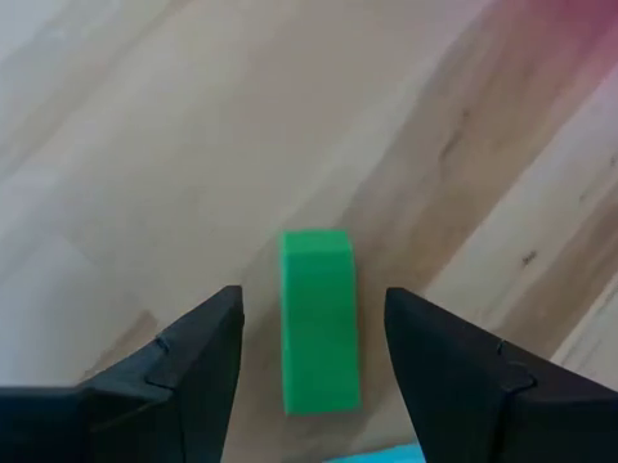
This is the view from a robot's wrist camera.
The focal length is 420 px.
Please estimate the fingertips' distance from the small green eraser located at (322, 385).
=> 2 cm
